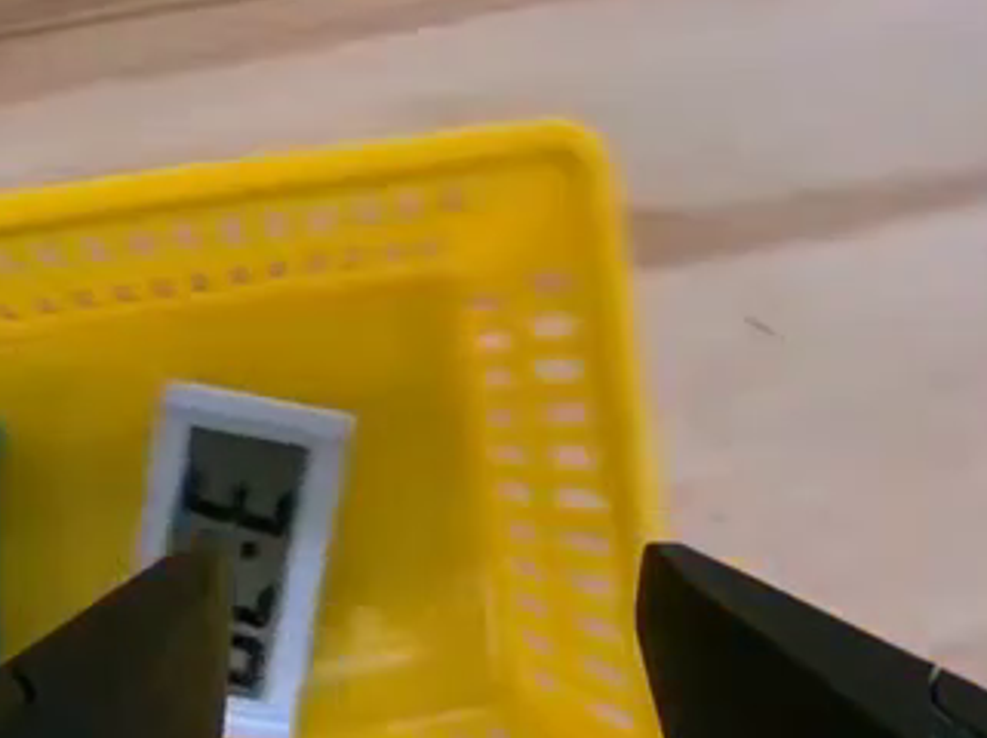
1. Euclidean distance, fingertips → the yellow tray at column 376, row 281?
Approx. 96 mm.
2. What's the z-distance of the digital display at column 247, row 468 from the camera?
Approx. 175 mm.
